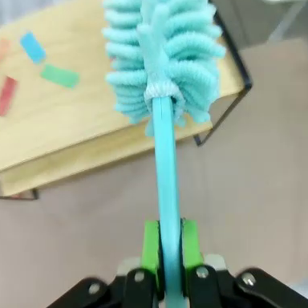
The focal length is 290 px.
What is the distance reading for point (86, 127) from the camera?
1.029 ft

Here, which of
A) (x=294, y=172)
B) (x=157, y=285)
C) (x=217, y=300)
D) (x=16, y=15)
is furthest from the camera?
(x=294, y=172)

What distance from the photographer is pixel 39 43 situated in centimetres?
33.2

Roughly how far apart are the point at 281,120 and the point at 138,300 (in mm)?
683

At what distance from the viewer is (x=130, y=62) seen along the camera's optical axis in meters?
0.138

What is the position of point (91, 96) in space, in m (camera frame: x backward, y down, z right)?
(-0.320, -0.065, -0.070)

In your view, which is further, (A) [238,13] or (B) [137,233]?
(A) [238,13]

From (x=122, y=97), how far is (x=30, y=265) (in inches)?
23.89

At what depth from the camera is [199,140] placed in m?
0.662

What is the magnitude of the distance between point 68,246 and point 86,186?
144 millimetres

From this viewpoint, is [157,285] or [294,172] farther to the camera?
[294,172]

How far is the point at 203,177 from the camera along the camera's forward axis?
65.0cm

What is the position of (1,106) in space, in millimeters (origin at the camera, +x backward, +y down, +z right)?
(-316, -58, -183)

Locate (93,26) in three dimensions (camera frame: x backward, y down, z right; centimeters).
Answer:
(-33.7, -16.0, -7.6)

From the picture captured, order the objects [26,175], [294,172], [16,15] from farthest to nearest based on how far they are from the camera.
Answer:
[294,172] > [16,15] > [26,175]

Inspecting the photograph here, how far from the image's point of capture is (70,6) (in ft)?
1.125

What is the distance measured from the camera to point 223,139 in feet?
2.185

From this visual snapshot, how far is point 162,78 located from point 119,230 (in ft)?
1.787

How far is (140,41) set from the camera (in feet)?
0.408

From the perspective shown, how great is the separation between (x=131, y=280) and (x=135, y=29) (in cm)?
11.4

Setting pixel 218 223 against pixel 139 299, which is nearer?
pixel 139 299

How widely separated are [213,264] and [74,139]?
23.5 cm

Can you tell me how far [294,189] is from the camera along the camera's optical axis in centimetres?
64.7
